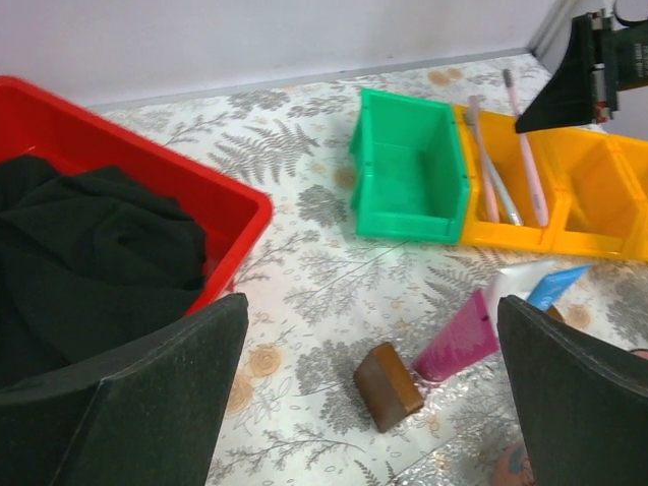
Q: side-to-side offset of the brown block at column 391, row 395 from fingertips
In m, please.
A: right: 0.011
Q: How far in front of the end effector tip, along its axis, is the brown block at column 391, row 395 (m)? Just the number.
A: 0.051
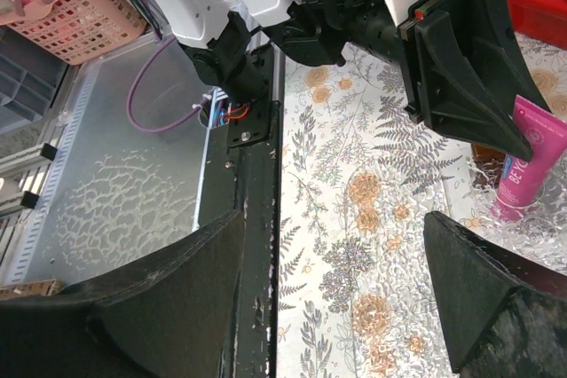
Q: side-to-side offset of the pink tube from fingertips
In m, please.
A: right: 0.142
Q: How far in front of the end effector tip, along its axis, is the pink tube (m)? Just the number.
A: 0.099
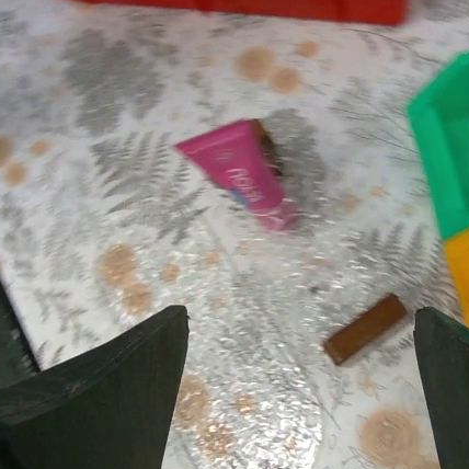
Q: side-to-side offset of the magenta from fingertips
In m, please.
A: left: 0.045
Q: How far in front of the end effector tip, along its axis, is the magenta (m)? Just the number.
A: 0.148
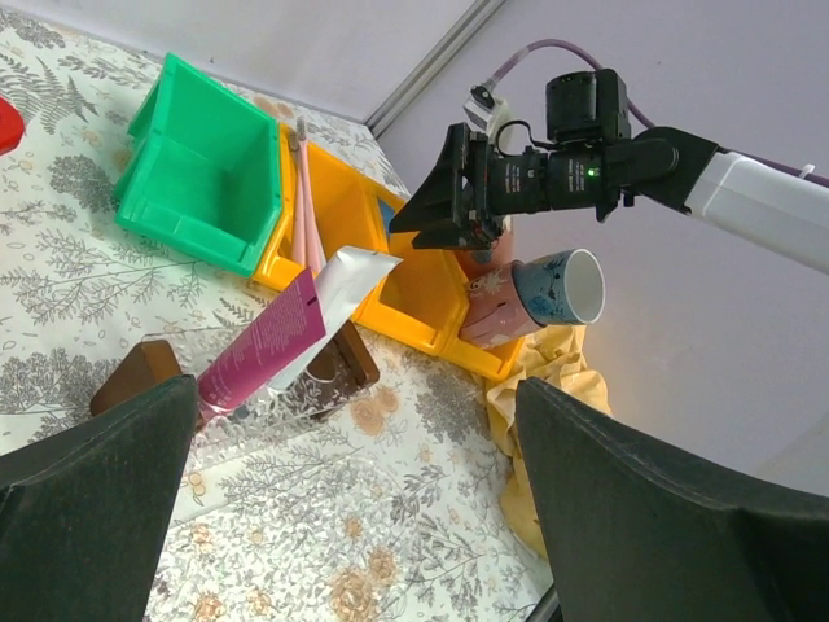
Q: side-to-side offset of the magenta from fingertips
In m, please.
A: left: 0.042
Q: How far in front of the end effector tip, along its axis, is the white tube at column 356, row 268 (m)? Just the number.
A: 0.150
